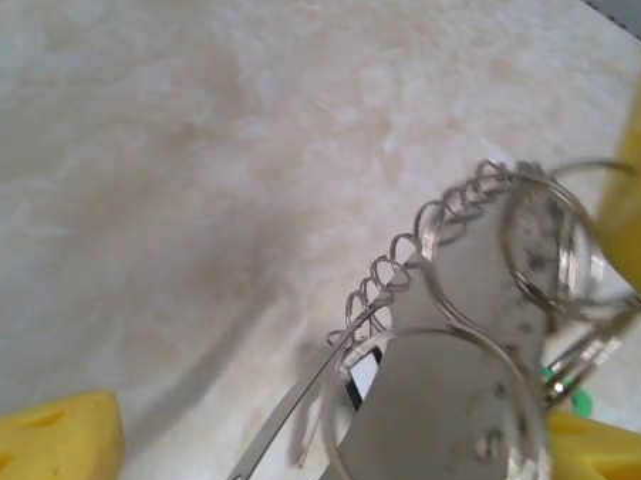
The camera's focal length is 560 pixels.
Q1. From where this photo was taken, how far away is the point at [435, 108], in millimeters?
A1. 358

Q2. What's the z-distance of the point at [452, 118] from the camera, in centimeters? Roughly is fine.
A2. 36

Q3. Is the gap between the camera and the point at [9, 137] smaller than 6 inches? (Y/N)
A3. N

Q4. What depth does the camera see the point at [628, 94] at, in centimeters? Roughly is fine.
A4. 44

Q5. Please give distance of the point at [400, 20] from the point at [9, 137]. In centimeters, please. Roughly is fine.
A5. 27

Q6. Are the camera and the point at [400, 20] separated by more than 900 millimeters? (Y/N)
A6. N

